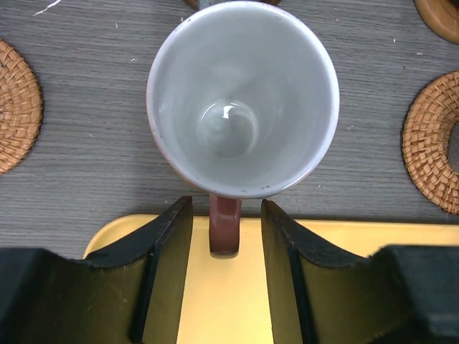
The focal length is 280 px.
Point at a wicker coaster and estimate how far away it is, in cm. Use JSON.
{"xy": [432, 117], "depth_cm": 20.0}
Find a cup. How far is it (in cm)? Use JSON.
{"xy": [242, 92], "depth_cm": 13.4}
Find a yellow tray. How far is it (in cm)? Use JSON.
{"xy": [228, 283], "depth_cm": 19.0}
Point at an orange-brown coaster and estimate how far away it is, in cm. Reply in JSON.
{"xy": [439, 13], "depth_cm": 19.7}
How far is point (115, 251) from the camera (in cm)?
7.7
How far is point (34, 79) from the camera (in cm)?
17.3
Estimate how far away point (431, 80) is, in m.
0.205
